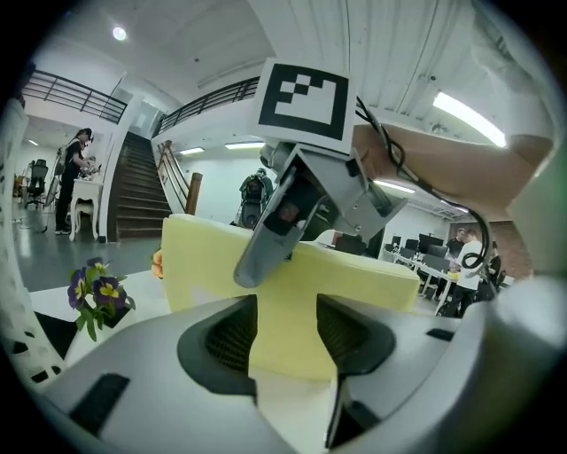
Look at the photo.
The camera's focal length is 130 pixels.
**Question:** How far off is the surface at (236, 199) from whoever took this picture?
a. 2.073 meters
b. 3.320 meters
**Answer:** b

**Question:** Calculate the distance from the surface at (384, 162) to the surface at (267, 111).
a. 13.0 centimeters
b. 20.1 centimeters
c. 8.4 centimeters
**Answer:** a

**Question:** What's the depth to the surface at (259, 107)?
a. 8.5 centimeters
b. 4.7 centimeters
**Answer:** a

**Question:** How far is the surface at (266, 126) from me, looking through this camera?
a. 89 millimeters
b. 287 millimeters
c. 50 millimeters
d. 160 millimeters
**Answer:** a

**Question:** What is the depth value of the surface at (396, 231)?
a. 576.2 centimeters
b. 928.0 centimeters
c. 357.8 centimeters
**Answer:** c

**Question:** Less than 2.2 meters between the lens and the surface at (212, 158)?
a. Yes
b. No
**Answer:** b

